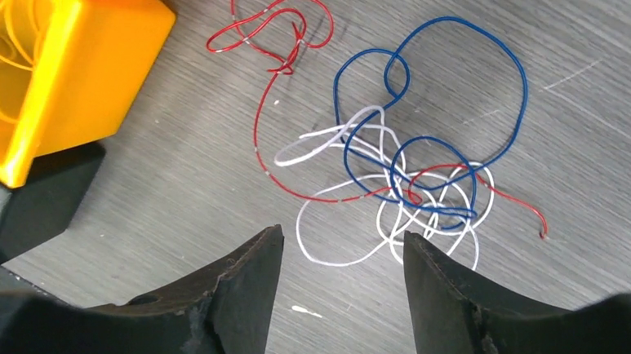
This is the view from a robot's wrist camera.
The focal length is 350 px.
How far is the yellow bin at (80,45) from the end effector fingertips? Roughly is fine. -> 143 mm
